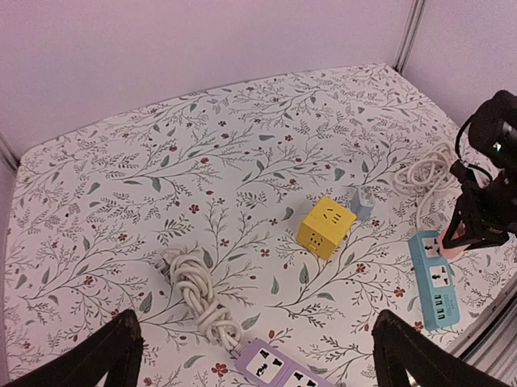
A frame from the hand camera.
(1) Which way in the image would the teal power strip near <437, 292> need to slide to cover the purple power strip near <266, 367>, left or right?
Solution: left
(2) Suppose the teal power strip near <437, 292> and the purple power strip near <266, 367> swapped spots. In the image, which side of the teal power strip near <437, 292> would the purple power strip near <266, 367> then be on: right or left?
Solution: right
